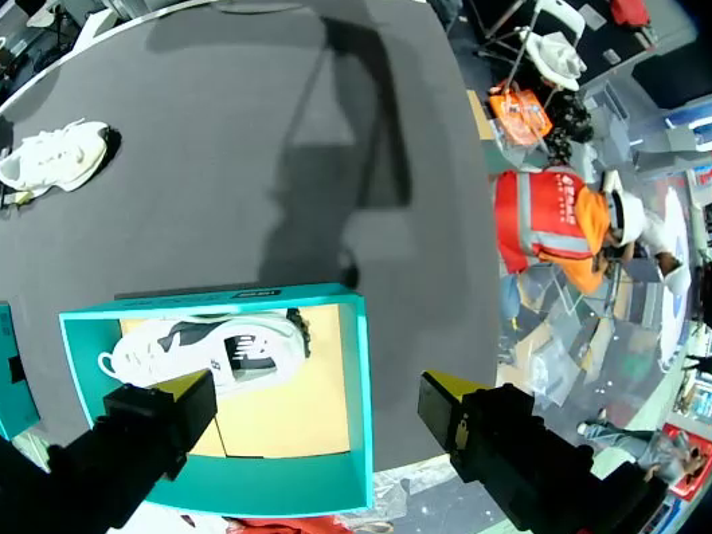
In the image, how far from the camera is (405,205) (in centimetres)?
42.0

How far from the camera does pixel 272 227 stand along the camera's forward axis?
1.261 feet

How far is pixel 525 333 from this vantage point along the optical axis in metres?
1.38

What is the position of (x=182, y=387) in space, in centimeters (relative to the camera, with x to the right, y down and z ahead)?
(-6.1, 4.3, 8.1)

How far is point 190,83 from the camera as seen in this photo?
349mm

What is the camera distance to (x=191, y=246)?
362 mm

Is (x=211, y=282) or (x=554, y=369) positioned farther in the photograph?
(x=554, y=369)

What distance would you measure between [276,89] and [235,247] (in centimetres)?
26.3

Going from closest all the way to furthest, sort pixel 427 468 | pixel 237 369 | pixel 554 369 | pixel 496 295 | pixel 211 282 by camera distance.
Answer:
pixel 237 369 < pixel 211 282 < pixel 496 295 < pixel 427 468 < pixel 554 369

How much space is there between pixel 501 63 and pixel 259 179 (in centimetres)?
199.9

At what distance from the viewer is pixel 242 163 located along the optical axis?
1.224 ft

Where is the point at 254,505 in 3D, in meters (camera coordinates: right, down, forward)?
(-0.128, 0.328, 0.268)

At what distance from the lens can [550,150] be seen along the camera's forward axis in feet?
4.54

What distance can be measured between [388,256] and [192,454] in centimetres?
47.2

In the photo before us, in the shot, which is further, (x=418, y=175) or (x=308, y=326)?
(x=418, y=175)

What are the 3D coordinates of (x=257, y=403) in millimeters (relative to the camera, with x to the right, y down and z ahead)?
(-145, 207, 377)

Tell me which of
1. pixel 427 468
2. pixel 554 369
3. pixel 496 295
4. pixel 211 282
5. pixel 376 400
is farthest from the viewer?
pixel 554 369

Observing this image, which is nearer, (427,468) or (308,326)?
(308,326)

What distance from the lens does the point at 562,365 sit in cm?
145.0

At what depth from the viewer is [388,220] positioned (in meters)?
0.42

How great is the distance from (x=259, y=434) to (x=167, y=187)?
1.359 ft

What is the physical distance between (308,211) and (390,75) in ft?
0.94

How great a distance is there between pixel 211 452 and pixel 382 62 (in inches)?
29.18
